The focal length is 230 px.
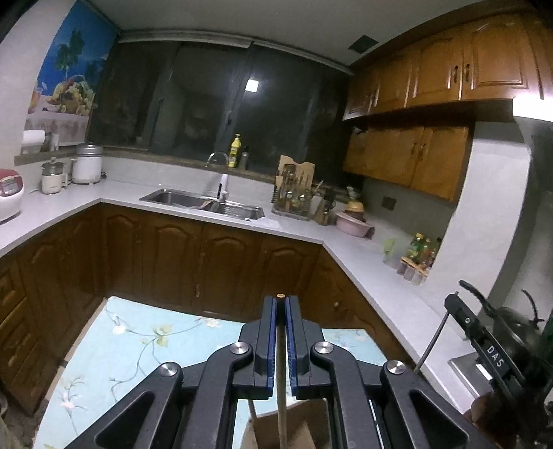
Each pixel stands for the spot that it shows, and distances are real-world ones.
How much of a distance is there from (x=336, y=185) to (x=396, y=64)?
1.177m

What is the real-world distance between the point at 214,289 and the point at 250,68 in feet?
5.867

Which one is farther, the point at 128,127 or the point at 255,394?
the point at 128,127

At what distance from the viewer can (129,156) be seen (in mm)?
1555

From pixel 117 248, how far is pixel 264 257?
0.934 m

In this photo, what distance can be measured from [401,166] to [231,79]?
1.505 m

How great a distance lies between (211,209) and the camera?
1.459m

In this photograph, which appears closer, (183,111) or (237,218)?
(237,218)

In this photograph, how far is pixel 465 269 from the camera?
27.20 inches

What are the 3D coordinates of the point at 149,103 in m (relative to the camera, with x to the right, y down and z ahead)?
(-1.092, -1.080, 1.598)

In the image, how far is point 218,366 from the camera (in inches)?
2.46

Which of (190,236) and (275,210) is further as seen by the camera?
(275,210)

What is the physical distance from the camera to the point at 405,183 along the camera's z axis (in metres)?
1.112

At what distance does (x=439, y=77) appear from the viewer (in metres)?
0.735

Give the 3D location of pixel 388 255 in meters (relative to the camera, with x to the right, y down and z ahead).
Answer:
(0.639, 0.167, 1.211)

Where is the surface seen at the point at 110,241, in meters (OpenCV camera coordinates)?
(-1.029, 0.080, 1.172)

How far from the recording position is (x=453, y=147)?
79.5cm

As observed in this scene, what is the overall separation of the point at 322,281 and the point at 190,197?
1.076 metres

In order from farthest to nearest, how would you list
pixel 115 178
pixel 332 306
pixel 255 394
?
pixel 115 178 > pixel 332 306 > pixel 255 394

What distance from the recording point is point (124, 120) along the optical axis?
5.175 ft

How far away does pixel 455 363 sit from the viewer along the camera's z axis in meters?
0.433

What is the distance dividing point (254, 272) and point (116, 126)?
1768mm

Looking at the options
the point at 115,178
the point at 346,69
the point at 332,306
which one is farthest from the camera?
the point at 346,69
